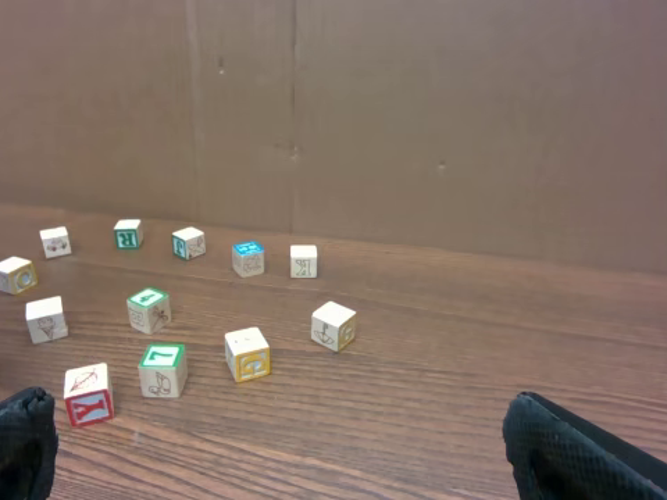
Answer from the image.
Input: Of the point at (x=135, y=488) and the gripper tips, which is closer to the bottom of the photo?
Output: the point at (x=135, y=488)
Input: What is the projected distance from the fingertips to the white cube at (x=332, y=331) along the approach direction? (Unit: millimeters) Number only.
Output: 263
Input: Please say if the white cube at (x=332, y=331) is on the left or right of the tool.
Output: right
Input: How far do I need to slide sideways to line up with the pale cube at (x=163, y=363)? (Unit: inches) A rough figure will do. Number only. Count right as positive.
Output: -4
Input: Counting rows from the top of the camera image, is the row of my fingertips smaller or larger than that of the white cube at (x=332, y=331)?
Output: larger
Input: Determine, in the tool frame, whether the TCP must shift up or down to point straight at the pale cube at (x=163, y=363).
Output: down
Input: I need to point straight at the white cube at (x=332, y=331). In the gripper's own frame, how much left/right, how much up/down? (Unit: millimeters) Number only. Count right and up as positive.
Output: [35, -163]
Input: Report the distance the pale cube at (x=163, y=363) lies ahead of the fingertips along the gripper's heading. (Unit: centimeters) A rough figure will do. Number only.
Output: 20
